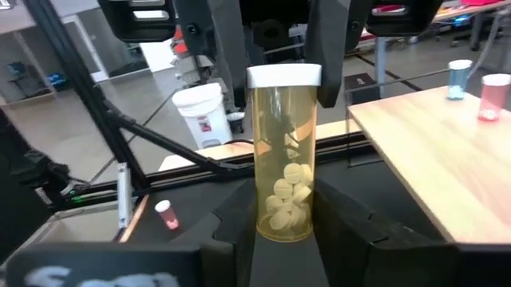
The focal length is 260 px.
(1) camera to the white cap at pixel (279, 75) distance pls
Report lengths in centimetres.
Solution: Its depth is about 7.9 cm.
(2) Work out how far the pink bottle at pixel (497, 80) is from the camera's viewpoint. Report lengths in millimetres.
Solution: I'd estimate 338 mm.
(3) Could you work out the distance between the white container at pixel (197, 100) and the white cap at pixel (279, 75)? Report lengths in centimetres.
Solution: Just about 233.7 cm.
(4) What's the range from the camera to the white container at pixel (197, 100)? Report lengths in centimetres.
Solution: It's roughly 232.1 cm from the lens.
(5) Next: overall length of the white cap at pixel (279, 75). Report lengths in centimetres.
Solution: It's about 2.3 cm long.
